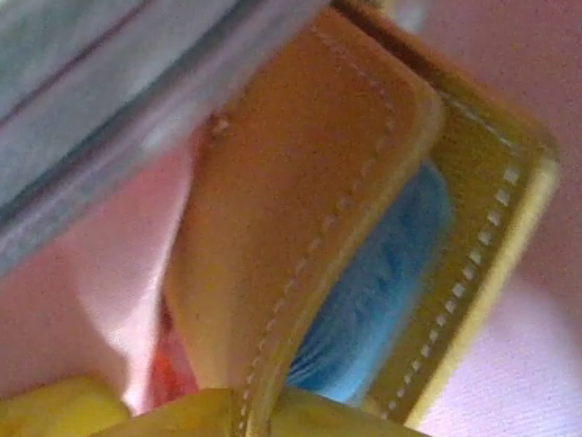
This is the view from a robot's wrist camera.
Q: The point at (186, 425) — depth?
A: Estimated at 7.7 centimetres.
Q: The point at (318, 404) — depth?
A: Estimated at 8.3 centimetres.
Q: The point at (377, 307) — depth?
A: Estimated at 10.8 centimetres.
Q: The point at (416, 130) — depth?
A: Estimated at 8.7 centimetres.
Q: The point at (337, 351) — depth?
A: Estimated at 10.7 centimetres.
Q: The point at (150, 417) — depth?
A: Estimated at 7.9 centimetres.
